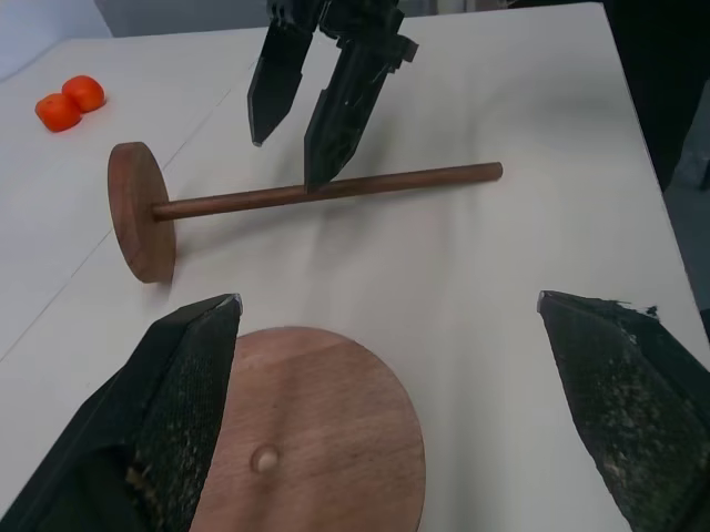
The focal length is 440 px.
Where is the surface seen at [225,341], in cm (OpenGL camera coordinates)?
(-2.8, -1.6, -9.4)

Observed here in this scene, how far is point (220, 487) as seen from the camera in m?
0.189

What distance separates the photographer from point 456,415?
0.203 m

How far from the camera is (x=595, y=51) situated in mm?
410

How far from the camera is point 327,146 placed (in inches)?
8.19

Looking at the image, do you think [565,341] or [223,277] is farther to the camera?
[223,277]

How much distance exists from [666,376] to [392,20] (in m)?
0.196

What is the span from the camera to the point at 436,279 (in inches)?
10.09

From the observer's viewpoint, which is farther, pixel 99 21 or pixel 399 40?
pixel 99 21

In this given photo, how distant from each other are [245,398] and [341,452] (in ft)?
0.185

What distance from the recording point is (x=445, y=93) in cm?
39.5

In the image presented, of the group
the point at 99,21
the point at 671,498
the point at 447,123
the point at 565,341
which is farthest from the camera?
the point at 99,21

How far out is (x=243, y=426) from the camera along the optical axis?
0.676 feet

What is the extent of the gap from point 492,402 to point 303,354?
96 millimetres

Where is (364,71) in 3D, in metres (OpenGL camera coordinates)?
(0.004, 0.090, -0.199)

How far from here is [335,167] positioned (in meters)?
0.217

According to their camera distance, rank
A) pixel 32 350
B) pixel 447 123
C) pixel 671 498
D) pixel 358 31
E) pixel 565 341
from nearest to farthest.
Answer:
pixel 671 498 → pixel 565 341 → pixel 358 31 → pixel 32 350 → pixel 447 123

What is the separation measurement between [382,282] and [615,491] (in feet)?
0.627

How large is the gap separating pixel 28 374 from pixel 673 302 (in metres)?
0.370

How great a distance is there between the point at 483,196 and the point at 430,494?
19.1 cm

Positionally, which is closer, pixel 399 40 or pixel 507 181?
pixel 399 40

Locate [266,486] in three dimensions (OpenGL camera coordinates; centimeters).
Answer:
(-3.8, -9.4, -18.7)

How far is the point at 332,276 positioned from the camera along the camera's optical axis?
0.269 m
